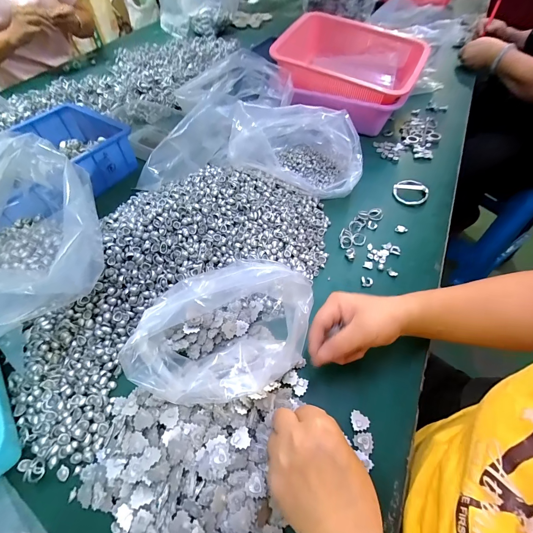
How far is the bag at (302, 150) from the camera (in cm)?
50.9
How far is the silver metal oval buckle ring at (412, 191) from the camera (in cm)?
50.0
